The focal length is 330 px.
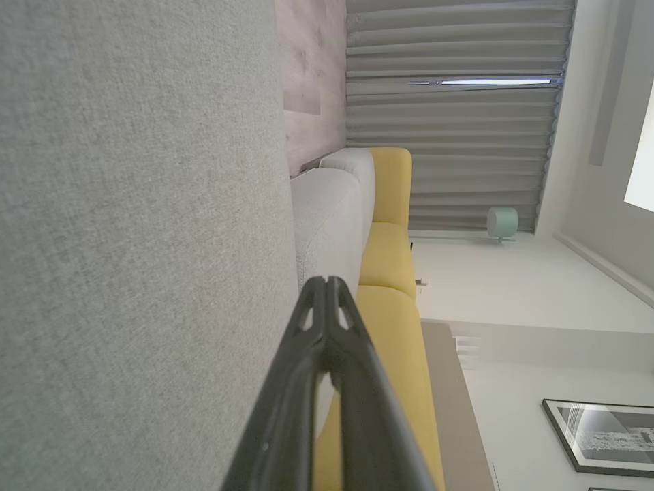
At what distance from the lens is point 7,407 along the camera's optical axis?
0.300ft

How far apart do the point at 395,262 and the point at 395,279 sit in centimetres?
23.5

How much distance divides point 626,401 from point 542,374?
0.404 meters

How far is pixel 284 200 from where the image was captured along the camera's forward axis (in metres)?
0.347

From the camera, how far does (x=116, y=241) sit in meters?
0.129

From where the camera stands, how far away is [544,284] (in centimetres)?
244.3

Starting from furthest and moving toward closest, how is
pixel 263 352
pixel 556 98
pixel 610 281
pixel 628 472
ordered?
pixel 556 98 > pixel 610 281 > pixel 628 472 > pixel 263 352

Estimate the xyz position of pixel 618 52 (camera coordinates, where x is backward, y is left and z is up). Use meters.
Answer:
(-2.758, -2.443, 1.620)

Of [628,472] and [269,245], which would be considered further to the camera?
[628,472]

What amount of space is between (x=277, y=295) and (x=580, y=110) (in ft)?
12.738

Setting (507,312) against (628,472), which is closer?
(628,472)

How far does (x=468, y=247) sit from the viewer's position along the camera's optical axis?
10.538 feet

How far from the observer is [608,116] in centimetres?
285.6

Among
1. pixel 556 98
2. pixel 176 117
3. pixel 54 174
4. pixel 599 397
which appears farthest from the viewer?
pixel 556 98

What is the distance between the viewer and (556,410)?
5.325ft

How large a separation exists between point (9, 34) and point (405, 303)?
5.397ft

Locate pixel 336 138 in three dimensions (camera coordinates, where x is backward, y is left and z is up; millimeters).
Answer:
(-2945, -83, 928)

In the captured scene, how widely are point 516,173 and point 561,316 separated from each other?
1.921 metres

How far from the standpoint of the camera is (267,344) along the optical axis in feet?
0.931

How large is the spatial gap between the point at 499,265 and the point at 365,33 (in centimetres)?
246.9

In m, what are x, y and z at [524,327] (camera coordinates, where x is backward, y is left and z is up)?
(-1.923, -1.150, -0.479)

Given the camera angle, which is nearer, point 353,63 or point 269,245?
point 269,245

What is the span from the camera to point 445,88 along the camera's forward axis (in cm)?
328.6
